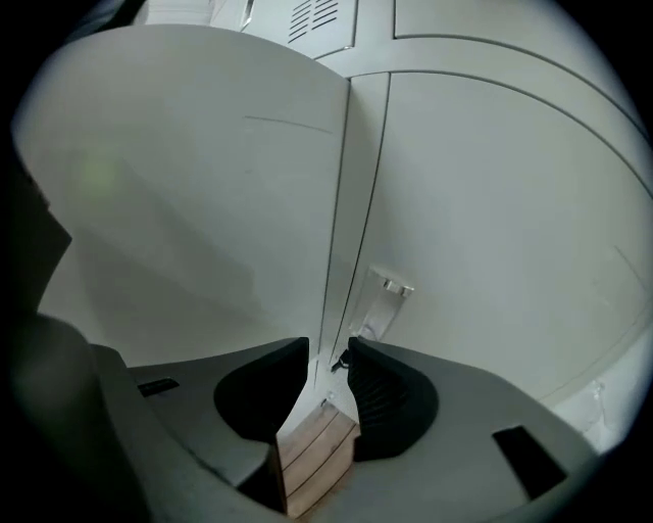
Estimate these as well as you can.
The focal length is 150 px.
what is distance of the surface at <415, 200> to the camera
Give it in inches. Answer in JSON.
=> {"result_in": 3.3}
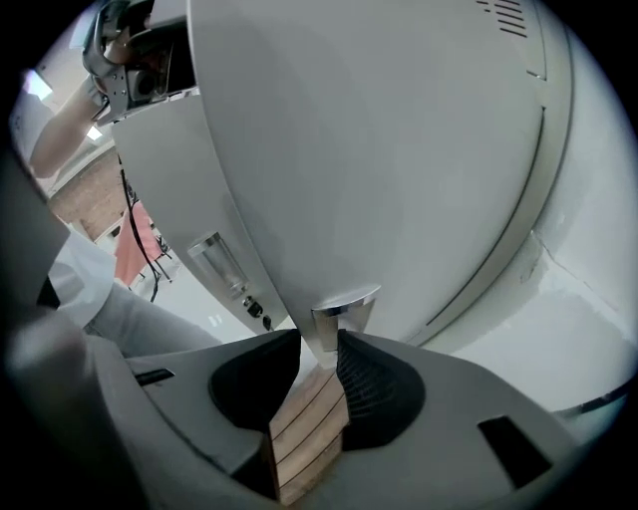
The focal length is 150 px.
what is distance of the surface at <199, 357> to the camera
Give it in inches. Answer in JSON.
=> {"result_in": 1.8}
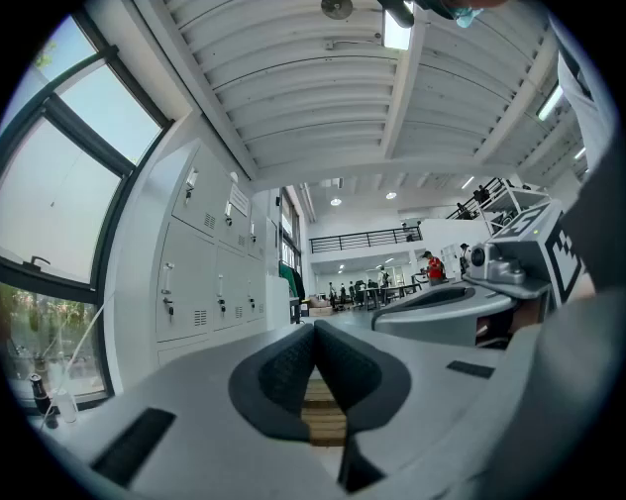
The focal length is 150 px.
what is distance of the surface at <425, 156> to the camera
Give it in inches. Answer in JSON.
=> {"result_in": 62.8}
